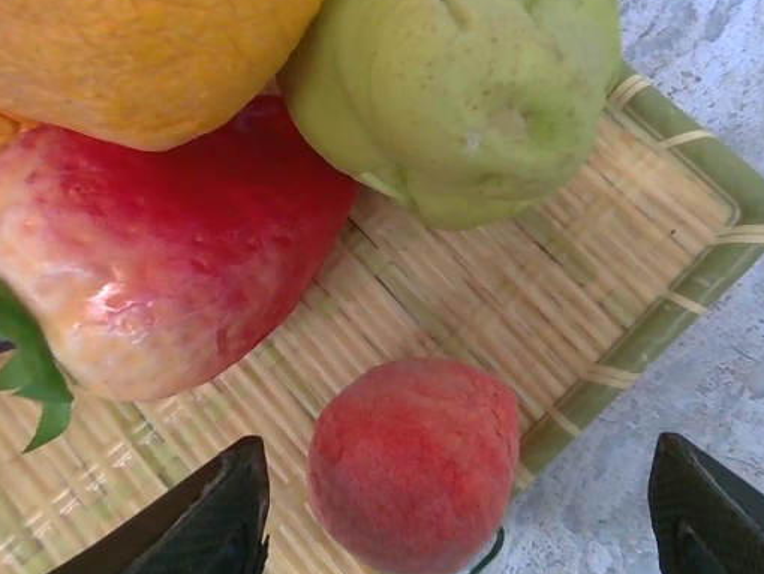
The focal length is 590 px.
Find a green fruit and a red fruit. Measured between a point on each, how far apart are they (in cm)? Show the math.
Green fruit: pixel (448, 77), depth ~ 7.9 cm
Red fruit: pixel (415, 448), depth ~ 10.1 cm
Offset across the image ~ 5.7 cm
Depth offset = 10.1 - 7.9 = 2.2 cm
Total distance = sqrt(offset across the image**2 + depth offset**2) = sqrt(5.7**2 + 2.2**2) = 6.1 cm
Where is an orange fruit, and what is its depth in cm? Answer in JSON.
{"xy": [132, 17], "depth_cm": 6.6}
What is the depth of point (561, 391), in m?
0.138
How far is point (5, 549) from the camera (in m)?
0.133
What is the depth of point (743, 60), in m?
0.162
